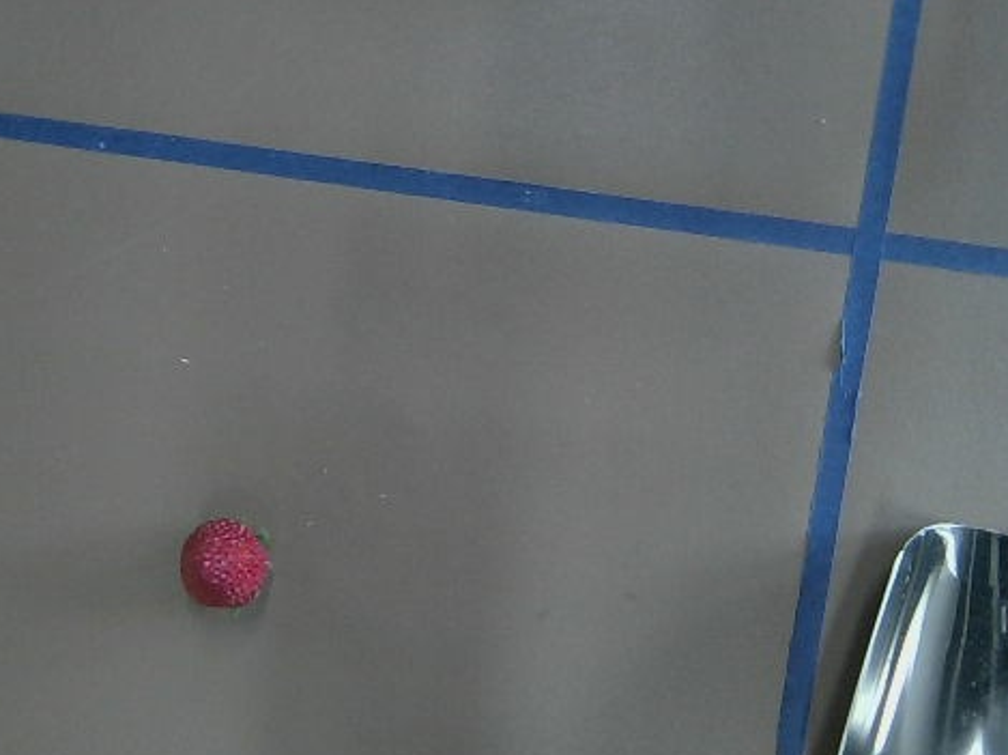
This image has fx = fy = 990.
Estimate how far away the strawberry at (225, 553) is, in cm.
34.9
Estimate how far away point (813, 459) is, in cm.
35.4
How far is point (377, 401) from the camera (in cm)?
36.9
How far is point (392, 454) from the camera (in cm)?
36.8
